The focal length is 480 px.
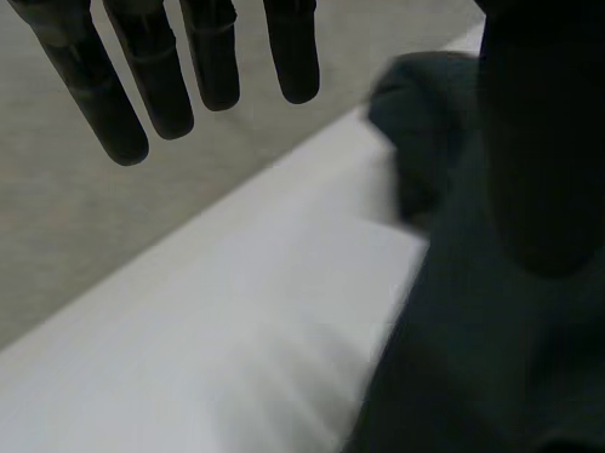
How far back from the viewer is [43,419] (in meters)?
0.461

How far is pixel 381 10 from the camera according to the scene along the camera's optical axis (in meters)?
0.804

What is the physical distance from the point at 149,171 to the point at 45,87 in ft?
0.563

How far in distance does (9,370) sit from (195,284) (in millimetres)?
272

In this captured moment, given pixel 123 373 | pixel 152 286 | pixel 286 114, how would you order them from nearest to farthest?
pixel 123 373 < pixel 152 286 < pixel 286 114

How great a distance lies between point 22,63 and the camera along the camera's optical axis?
0.600 metres

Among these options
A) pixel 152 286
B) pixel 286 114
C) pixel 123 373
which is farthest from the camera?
pixel 286 114

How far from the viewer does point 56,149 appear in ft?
2.089

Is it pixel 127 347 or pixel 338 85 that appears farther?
pixel 338 85

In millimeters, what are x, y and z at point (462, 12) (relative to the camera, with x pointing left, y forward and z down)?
(-293, 875, -392)

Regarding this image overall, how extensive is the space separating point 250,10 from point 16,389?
1.957 ft

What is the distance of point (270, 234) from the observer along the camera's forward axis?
0.585m

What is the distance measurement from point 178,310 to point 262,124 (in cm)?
35.2

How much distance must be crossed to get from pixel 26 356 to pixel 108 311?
12.3 cm

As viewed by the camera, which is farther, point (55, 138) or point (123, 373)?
point (55, 138)

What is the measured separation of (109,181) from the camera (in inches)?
26.54

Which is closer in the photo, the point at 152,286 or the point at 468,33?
the point at 152,286

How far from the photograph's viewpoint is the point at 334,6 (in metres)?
0.767

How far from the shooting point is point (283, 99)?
2.496 feet

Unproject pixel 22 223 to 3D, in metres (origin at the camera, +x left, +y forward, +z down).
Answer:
(0.381, 0.637, -0.004)

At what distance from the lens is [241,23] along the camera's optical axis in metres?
0.711

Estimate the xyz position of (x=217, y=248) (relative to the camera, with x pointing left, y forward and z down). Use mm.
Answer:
(108, 606, 29)

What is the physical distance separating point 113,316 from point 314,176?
0.320m
